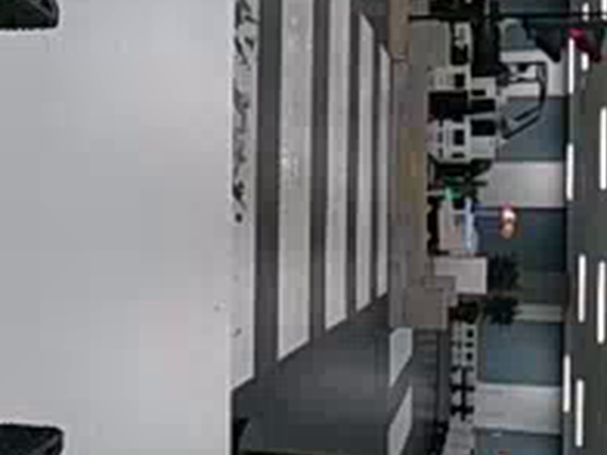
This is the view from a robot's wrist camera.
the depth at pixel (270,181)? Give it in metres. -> Maybe 3.068 metres.
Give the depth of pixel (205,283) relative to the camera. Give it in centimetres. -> That's 55.6 centimetres.
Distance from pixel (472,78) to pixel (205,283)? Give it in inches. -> Straight line: 363.9 inches.
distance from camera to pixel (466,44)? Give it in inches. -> I'd estimate 353.0 inches.
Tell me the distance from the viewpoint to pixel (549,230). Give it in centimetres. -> Looks like 1101.1 centimetres.
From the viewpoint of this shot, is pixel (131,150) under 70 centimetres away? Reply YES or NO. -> YES
